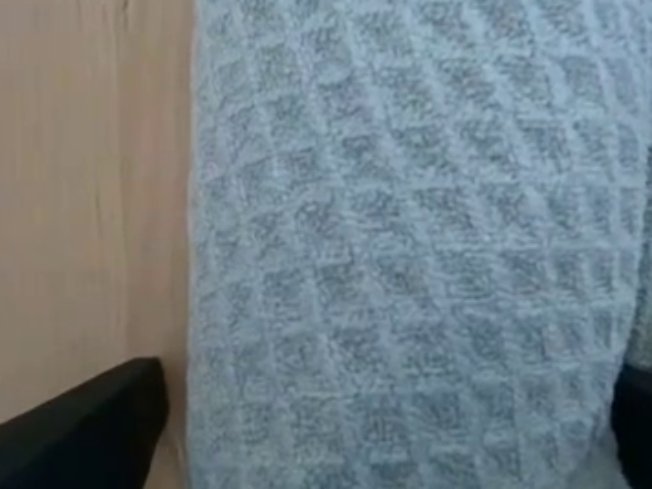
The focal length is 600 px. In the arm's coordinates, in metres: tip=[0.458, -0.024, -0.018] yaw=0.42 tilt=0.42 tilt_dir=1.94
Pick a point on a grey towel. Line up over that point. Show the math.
Grey towel: at (445, 255)
Where the gripper would land: (370, 407)
Gap right in the image: about 0.005 m
Gap up in the image: about 0.024 m
Image right, in the arm's axes = (cos(yaw), sin(yaw)) = (cos(0.42), sin(0.42)) = (0.913, 0.408)
Image up, in the arm's axes = (-sin(yaw), cos(yaw)) = (-0.408, 0.913)
Move = gap right * image right + gap up * image up = 0.005 * (0.913, 0.408) + 0.024 * (-0.408, 0.913) = (-0.005, 0.024) m
New position = tip + move = (0.458, -0.024) + (-0.005, 0.024) = (0.453, 0.000) m
Distance to move = sqrt((-0.005)^2 + 0.024^2) = 0.025 m
Already lined up (within 0.02 m)? 0.025 >= 0.02, so no
